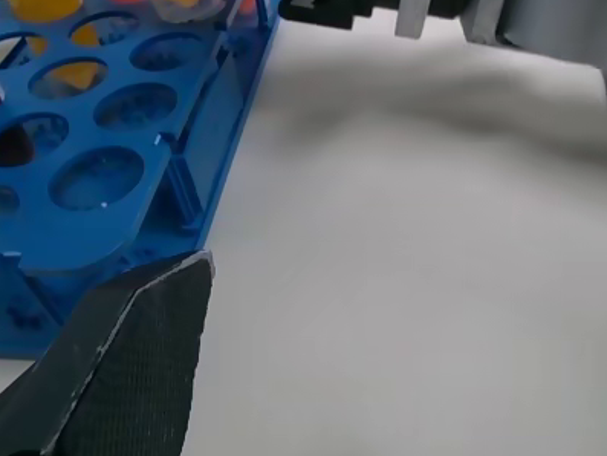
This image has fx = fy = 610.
(1) Depth reading at the spot at pixel (456,167)? In inches, please. No need to be exact.
Solution: 9 inches, roughly.
(2) What depth would a depth sensor at the camera report for the spot at pixel (587,123)? In inches, please. No need to be exact.
Solution: About 10 inches.
(3) i need the depth for the spot at pixel (444,288)
In inches, please. No need to be exact.
Solution: Approximately 8 inches.
(4) In this image, which is closer: the spot at pixel (441,138) or the spot at pixel (8,153)?
Solution: The spot at pixel (8,153), it seems.
